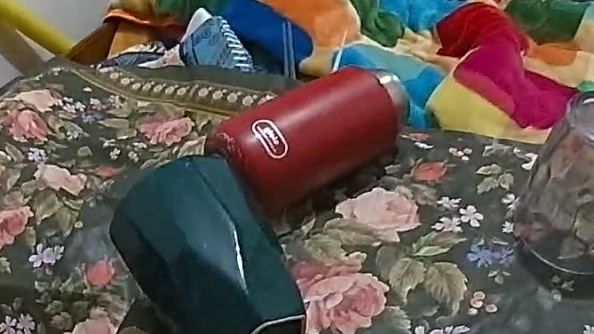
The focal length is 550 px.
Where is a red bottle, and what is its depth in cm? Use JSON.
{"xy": [315, 138], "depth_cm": 29.8}
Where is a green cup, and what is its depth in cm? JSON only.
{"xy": [209, 266], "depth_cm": 21.6}
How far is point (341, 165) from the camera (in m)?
0.316
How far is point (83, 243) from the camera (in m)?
0.332
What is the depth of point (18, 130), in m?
0.445
